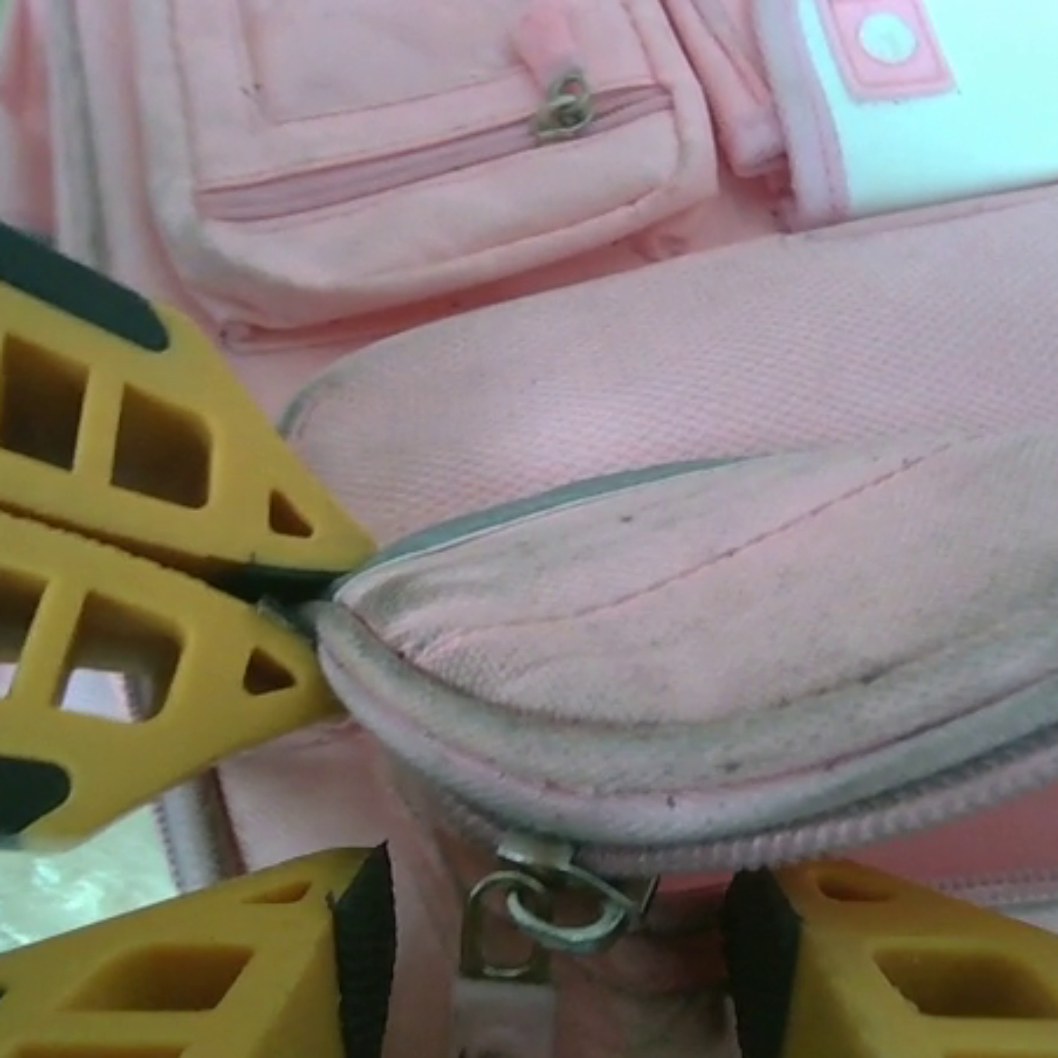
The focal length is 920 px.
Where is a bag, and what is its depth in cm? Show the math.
Location: (389, 153)
Opposite edges: (150, 175), (705, 107)
Apparent span = √((705 − 150)² + (175 − 107)²) = 559 px
True span ≈ 11.4 cm
Distance = focal length × true span ÷ apparent span = 920 × 11.4 ÷ 559 = 18.8 cm
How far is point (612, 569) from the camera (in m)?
0.088
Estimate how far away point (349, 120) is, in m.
0.189
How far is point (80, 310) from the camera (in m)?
0.087
